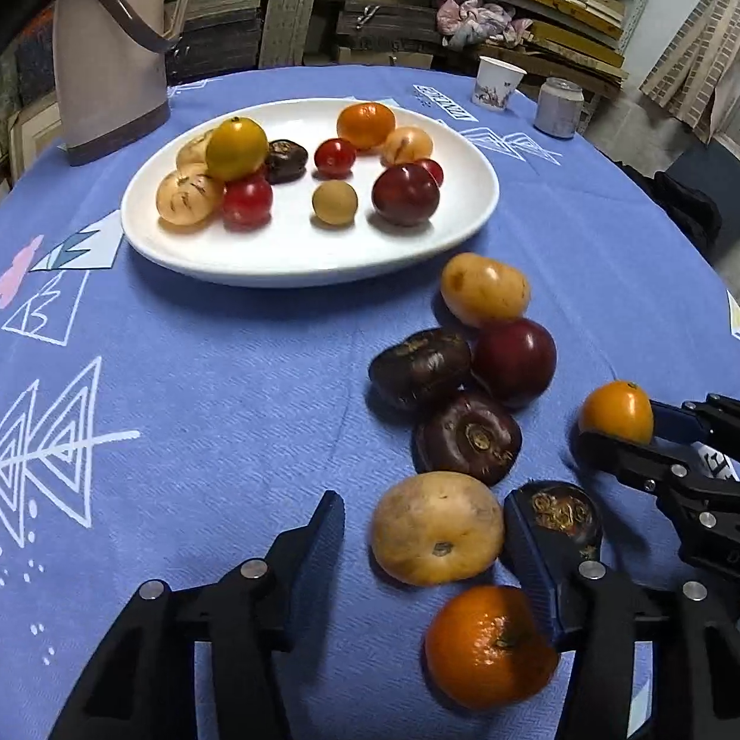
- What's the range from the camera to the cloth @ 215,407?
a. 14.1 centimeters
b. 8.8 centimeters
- a. 14.1 centimeters
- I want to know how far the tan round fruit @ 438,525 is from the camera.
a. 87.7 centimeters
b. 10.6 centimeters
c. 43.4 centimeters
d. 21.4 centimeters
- b. 10.6 centimeters
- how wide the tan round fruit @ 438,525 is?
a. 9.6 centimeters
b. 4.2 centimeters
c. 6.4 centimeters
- b. 4.2 centimeters
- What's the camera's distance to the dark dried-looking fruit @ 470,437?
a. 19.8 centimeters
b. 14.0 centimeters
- b. 14.0 centimeters
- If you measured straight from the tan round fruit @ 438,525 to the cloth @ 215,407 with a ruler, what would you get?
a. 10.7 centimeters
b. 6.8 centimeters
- a. 10.7 centimeters
